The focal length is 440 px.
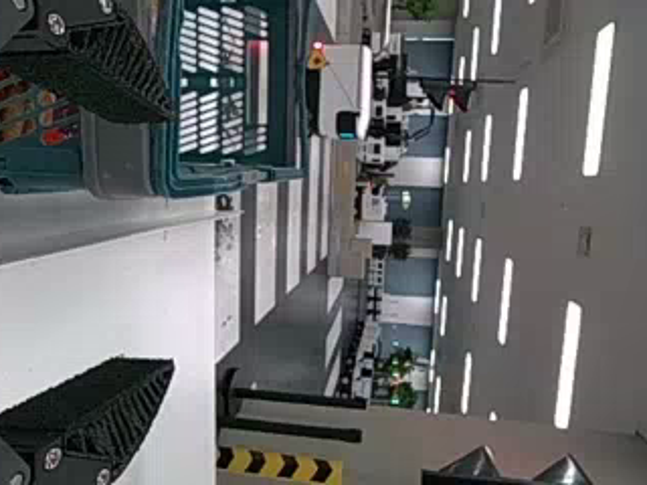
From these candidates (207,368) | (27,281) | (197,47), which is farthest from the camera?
(207,368)

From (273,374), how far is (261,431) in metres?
1.575

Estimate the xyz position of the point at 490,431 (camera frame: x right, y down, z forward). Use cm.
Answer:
(109.5, 124.1, 283.8)

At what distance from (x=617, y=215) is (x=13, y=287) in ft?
12.790

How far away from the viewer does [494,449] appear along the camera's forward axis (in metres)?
2.636

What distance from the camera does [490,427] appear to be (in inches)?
113.85

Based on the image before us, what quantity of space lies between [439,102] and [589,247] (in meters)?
3.366

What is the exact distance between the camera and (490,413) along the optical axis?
6.708 m

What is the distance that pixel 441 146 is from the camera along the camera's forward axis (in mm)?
11199

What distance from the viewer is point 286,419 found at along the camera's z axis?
296.8cm

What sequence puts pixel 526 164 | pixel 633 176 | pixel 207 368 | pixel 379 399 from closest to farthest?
pixel 207 368 → pixel 633 176 → pixel 526 164 → pixel 379 399

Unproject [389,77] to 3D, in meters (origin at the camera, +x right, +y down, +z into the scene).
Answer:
(1.284, -3.208, 8.462)

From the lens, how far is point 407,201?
11611 millimetres

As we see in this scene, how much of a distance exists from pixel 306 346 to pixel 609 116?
156.32 inches

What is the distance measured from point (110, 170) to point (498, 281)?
7.384 metres

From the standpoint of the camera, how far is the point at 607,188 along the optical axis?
347.2 cm

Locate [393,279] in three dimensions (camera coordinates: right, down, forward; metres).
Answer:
(1.926, 1.026, 12.024)

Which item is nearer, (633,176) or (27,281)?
(27,281)

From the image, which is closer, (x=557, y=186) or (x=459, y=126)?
(x=557, y=186)

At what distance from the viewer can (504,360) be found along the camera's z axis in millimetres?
6211

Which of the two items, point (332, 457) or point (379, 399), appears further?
point (379, 399)

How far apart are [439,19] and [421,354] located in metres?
8.788

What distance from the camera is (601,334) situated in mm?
3423
